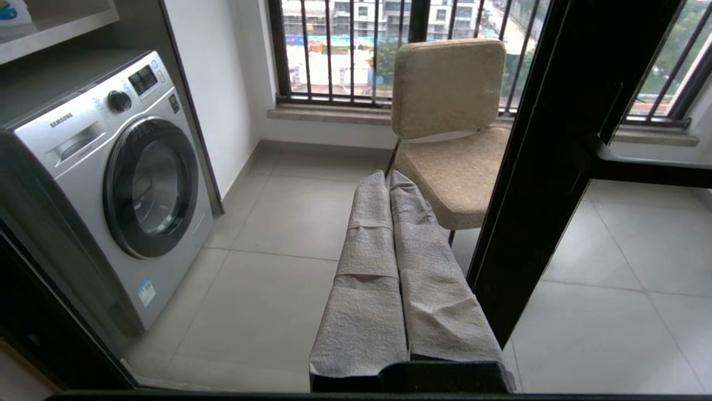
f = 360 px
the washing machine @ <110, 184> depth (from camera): 1013 mm
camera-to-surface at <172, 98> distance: 1267 mm
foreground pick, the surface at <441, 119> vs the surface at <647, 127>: the surface at <441, 119>
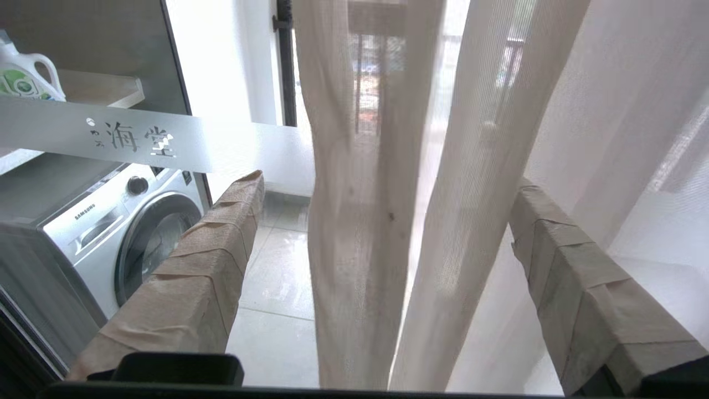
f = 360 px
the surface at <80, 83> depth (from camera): 1284 mm
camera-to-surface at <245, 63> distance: 1785 mm
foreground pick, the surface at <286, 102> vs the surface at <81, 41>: the surface at <81, 41>
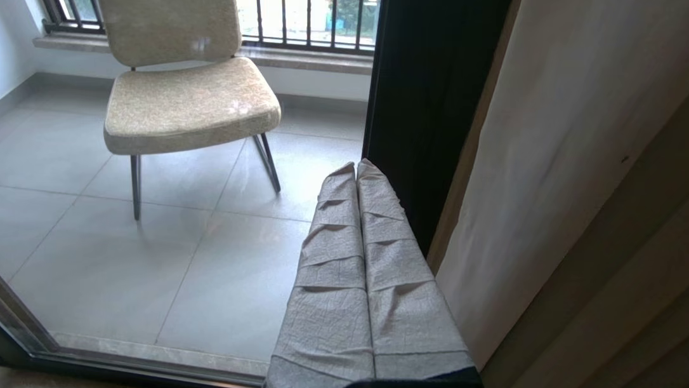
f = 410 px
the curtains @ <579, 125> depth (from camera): 204 mm
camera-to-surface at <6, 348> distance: 1030 mm
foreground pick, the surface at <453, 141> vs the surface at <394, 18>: the surface at <394, 18>
